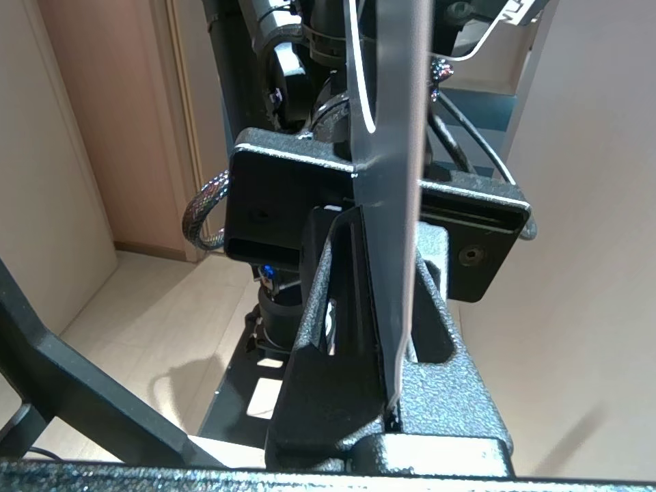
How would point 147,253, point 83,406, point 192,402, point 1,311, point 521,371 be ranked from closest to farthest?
1. point 1,311
2. point 83,406
3. point 521,371
4. point 192,402
5. point 147,253

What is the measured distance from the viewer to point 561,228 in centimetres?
72.5

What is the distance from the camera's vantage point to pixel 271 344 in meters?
0.52

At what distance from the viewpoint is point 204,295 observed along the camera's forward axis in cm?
128.4

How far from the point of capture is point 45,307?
1.13 meters

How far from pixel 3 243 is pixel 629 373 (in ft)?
3.99

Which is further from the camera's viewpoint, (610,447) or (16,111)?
(16,111)

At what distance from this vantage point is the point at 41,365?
16.5 centimetres

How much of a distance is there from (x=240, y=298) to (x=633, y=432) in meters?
0.98

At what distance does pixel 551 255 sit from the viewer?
75.1 cm

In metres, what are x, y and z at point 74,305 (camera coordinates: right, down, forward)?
(-0.704, 0.164, 1.208)

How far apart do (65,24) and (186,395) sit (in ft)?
3.07

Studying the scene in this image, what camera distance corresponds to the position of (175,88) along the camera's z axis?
1154 millimetres

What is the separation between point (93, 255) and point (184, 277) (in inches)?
10.39

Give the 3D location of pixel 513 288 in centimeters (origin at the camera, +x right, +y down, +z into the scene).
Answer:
(38.8, 9.0, 93.0)

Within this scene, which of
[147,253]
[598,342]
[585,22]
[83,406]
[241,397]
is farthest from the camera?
[147,253]

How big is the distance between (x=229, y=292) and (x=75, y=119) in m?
0.64

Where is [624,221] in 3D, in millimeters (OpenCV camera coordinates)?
(367, -30, 547)

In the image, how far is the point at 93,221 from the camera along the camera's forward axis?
1.27m

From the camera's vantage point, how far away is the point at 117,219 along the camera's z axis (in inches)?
54.11

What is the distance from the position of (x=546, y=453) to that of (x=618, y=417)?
0.21m

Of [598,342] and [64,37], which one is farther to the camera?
[64,37]
